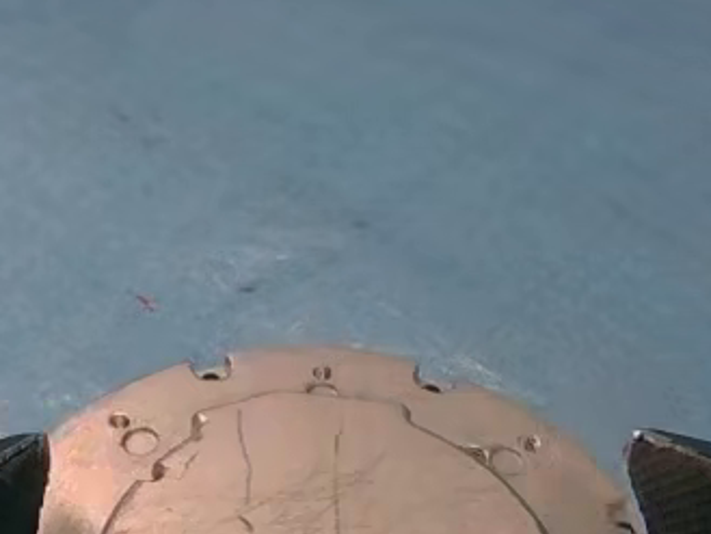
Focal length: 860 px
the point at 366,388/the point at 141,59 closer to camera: The point at 366,388
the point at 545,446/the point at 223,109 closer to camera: The point at 545,446
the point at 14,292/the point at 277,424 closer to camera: The point at 277,424
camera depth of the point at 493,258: 21.2 centimeters
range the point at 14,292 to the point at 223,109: 9.0 centimeters
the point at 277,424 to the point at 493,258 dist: 11.5 centimeters
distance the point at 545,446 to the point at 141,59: 22.9 centimeters
